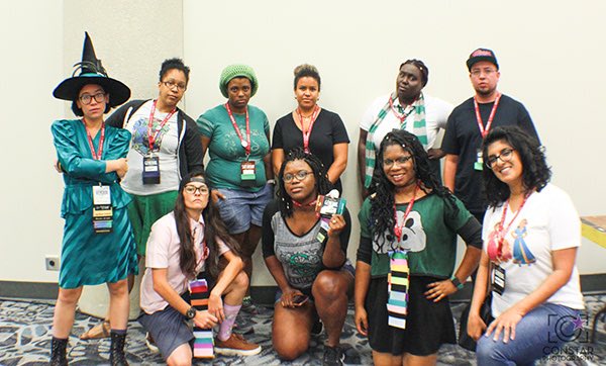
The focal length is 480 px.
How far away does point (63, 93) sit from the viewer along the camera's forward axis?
260 cm

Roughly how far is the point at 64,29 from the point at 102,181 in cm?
159

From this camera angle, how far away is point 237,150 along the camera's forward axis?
3.40 meters

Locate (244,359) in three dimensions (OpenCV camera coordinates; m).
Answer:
(-0.36, 1.09, 2.98)

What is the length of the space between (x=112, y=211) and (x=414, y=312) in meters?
1.71

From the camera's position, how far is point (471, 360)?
292 centimetres

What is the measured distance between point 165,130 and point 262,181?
766 millimetres

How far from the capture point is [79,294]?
8.77 feet

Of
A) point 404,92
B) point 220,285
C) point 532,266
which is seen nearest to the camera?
point 532,266

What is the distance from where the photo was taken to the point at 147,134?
312 cm

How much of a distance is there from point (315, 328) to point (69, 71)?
100 inches

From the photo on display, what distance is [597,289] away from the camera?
13.6 feet

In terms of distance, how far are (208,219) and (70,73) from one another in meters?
1.60

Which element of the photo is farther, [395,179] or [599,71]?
[599,71]

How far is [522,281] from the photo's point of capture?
2.19m

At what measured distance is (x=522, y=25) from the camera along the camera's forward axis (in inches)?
155

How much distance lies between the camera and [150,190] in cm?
317

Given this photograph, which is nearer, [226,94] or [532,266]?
[532,266]

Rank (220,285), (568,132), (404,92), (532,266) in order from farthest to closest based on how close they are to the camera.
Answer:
(568,132) > (404,92) > (220,285) > (532,266)

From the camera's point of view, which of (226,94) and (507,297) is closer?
(507,297)

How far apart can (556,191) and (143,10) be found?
2.96 meters

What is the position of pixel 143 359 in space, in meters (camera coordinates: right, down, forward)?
(-0.98, 1.08, 2.97)

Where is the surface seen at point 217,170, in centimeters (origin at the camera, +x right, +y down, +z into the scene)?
(-61, -9, 345)
